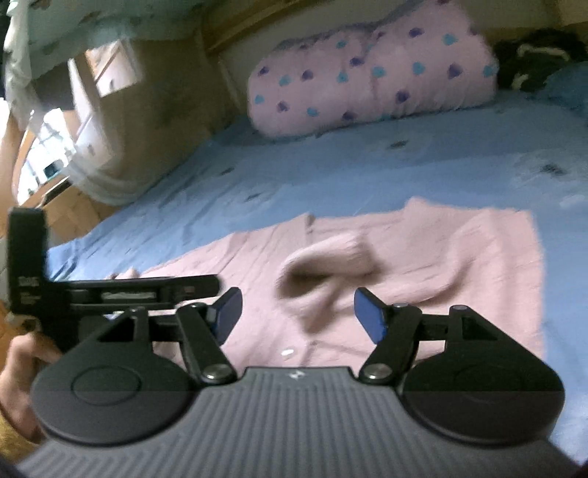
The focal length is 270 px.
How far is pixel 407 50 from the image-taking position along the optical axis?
60.4cm

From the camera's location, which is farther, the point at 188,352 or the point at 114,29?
the point at 114,29

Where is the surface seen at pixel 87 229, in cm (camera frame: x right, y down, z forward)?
(-89.6, 0.5, 89.8)

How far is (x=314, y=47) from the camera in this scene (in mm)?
790

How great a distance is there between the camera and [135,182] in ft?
3.431

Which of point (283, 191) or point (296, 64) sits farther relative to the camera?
point (296, 64)

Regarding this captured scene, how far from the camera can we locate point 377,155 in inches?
22.41

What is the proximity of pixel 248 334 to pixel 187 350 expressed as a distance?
0.664ft

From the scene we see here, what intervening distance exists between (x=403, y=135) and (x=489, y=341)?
67.3cm

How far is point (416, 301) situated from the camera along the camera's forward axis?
0.204 meters

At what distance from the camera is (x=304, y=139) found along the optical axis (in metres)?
0.925

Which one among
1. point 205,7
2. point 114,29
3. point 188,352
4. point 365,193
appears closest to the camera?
point 188,352

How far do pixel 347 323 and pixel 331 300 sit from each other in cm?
2.6

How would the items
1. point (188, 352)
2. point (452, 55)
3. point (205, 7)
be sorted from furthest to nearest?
1. point (205, 7)
2. point (452, 55)
3. point (188, 352)

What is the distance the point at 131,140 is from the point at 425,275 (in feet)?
4.113

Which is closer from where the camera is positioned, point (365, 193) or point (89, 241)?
point (365, 193)

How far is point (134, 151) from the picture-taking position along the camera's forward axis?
40.63 inches

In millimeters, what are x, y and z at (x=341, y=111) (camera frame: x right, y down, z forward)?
(135, -368, 802)

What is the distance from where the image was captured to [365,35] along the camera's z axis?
71.1cm

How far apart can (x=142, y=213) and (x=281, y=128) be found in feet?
1.959

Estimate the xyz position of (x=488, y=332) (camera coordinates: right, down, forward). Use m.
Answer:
(0.058, 0.032, 0.064)

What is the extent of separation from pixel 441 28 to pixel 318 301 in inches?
31.11

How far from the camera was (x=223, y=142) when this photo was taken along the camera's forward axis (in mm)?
1441
